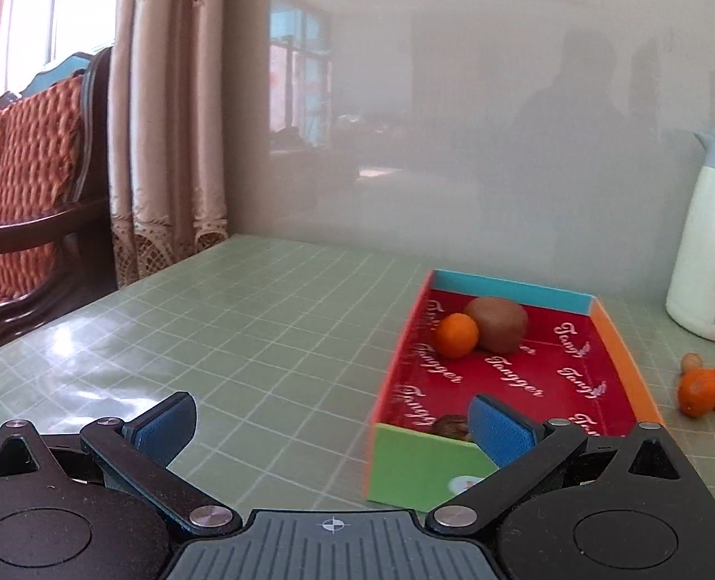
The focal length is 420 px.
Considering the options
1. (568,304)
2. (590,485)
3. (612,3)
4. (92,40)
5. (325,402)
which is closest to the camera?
(590,485)

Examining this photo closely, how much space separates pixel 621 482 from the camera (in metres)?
0.063

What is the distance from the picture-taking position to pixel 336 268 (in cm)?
56.1

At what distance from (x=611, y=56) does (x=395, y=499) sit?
610 mm

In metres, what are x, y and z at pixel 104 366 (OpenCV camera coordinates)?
(-0.213, 0.065, 0.302)

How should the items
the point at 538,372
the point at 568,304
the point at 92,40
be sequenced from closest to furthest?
1. the point at 538,372
2. the point at 568,304
3. the point at 92,40

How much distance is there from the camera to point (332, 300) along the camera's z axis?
0.458 metres

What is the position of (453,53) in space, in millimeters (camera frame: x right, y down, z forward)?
(145, -346, 530)

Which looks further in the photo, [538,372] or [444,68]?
[444,68]

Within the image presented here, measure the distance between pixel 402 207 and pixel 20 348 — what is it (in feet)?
1.796

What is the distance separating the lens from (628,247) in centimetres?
52.2

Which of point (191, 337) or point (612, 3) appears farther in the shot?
point (612, 3)

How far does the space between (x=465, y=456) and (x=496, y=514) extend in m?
0.124

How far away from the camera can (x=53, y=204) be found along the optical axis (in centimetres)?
66.0

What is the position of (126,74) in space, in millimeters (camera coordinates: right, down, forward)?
(-380, -365, 550)

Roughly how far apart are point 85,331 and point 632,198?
70.7 cm

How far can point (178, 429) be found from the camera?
0.111 metres

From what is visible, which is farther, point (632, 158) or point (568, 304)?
point (632, 158)

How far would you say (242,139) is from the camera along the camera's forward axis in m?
0.697

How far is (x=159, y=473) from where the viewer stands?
0.069 meters

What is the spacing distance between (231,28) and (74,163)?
0.404m

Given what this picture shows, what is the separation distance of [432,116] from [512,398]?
0.436 meters

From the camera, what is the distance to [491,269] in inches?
24.17
